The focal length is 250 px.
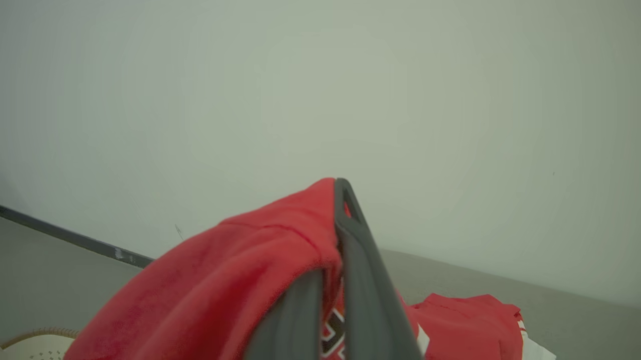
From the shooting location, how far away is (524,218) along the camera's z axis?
1.718ft

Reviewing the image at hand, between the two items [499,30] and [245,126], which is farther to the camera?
[245,126]

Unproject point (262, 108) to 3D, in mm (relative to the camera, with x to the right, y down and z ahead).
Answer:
(-125, -148, 533)

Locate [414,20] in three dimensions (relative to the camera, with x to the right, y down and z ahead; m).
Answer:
(0.166, -0.275, 0.430)

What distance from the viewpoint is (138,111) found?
22.92 inches

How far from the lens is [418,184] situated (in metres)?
0.536

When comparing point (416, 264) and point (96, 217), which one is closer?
point (416, 264)

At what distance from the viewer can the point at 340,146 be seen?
0.534 meters

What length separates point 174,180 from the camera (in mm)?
631

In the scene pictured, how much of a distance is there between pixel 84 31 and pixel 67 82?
0.462ft

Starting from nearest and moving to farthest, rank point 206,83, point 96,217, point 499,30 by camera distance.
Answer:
point 499,30
point 206,83
point 96,217

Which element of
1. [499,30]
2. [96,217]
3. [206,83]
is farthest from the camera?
[96,217]

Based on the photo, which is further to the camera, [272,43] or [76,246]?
[76,246]

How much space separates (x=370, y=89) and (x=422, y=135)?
0.142 meters

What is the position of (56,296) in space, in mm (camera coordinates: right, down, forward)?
(-672, 306, 589)

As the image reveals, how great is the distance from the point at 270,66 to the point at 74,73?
505 mm

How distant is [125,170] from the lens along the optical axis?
2.108 ft

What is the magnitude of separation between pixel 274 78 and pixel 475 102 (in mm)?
396

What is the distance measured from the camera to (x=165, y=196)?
2.138ft

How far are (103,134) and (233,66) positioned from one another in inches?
16.08

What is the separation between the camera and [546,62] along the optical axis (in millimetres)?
420

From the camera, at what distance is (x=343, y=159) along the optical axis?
0.543 meters

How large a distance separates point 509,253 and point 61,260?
1.204 meters
